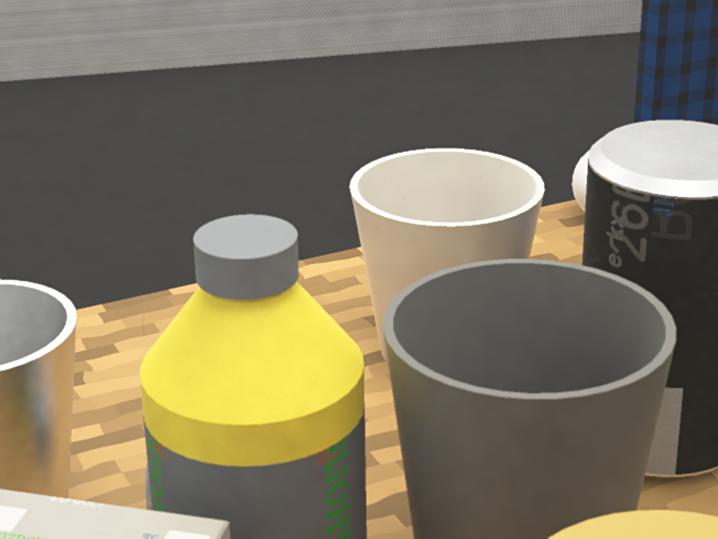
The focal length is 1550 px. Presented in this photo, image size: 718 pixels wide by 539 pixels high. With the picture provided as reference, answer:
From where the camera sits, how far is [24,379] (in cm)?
51.3

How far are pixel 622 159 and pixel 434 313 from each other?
0.099m

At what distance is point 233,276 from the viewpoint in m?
0.437

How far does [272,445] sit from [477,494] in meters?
0.061

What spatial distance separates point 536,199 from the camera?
0.624m

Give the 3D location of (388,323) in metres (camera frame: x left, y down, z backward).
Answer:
(-0.009, 0.016, -0.465)

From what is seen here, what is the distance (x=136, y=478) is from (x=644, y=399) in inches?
8.84

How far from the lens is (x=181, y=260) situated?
238.2 cm

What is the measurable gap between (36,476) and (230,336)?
13.3 centimetres

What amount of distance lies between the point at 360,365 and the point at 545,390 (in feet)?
0.264

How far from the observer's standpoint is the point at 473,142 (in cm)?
279.8

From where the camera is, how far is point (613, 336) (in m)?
0.493

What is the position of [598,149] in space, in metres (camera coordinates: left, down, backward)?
(-0.086, -0.043, -0.553)

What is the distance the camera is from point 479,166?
669mm

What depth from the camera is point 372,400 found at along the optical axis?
0.634m

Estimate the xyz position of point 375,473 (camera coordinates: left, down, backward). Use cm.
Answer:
(-0.6, 7.7, -58.7)

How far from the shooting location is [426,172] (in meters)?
0.673

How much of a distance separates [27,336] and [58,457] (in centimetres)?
4.9
